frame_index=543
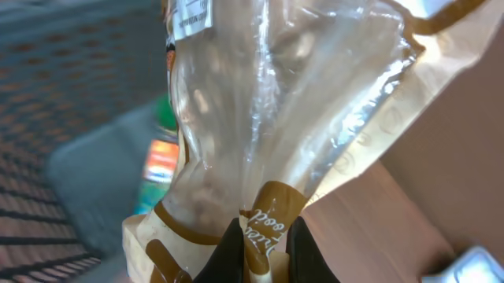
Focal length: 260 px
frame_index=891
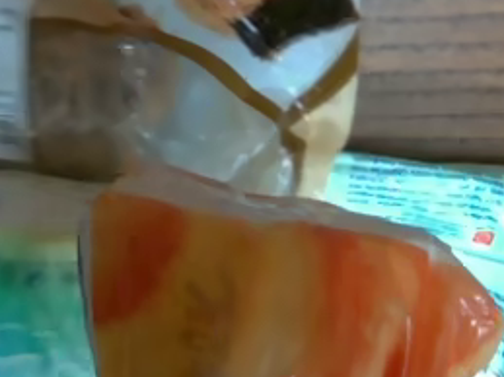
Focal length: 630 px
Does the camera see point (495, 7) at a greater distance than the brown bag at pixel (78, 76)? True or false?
true
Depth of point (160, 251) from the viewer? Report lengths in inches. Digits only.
2.6
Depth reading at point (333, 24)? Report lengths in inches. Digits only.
5.6
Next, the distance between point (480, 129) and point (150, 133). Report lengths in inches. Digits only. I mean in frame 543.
24.5
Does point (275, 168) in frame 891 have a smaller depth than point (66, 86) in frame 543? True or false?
true
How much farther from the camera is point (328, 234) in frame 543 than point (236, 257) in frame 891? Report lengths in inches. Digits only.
18.7
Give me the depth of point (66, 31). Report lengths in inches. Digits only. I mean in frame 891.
5.5
